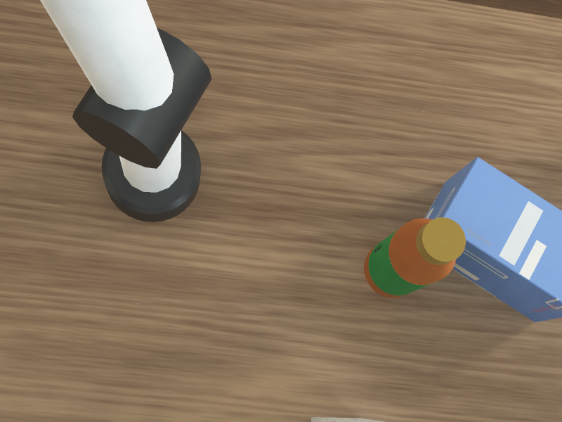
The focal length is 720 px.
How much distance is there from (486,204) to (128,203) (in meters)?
0.27

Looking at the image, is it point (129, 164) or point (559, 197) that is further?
point (559, 197)

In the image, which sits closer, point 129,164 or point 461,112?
point 129,164

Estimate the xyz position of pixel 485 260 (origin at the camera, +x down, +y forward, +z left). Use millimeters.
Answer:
(38, 548, -155)

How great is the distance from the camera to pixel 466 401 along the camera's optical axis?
1.894ft

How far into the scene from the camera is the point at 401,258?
1.653 ft

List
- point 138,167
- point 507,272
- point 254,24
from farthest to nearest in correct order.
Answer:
point 254,24 → point 507,272 → point 138,167

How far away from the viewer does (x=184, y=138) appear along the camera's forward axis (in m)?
0.56

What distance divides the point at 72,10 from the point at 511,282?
390 mm

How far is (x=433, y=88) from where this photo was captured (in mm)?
641

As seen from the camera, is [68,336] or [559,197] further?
[559,197]

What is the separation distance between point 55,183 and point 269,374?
0.23m

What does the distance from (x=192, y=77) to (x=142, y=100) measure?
40mm

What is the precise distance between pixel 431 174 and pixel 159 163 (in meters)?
0.29

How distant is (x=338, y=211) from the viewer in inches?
23.67

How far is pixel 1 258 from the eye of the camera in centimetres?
55.5

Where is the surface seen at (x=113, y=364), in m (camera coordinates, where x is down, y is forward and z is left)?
(0.117, 0.547, 0.127)

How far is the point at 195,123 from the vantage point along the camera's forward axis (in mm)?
603

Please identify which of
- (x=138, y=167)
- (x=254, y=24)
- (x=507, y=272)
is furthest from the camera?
(x=254, y=24)

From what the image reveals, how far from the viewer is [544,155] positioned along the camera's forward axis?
0.64 metres

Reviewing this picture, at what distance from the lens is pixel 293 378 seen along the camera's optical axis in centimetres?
56.3

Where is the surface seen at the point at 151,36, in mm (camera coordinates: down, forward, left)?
(-86, 357, 64)

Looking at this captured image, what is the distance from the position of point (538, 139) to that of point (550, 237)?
13.2 cm
